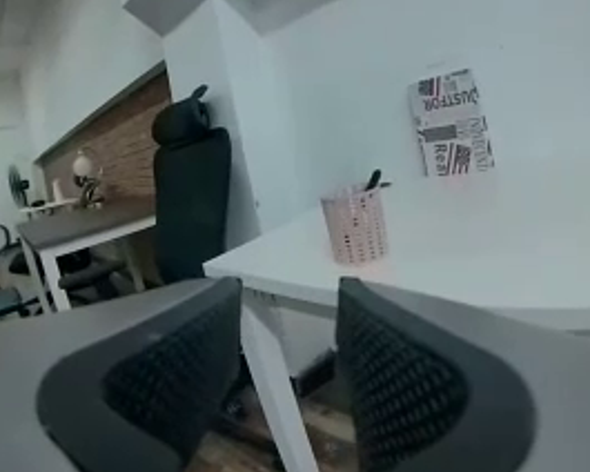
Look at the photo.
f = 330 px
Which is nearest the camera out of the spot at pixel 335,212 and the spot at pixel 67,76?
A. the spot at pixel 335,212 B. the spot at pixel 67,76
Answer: A
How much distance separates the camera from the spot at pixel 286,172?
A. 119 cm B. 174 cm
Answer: A
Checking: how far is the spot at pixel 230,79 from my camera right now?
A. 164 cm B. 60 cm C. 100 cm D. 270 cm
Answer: C
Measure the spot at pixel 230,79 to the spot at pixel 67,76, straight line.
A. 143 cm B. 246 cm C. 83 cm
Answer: B
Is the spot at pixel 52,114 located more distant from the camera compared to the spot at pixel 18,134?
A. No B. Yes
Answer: A
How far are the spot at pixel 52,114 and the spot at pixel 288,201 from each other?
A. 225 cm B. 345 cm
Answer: B
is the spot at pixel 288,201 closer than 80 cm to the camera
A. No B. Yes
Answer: A
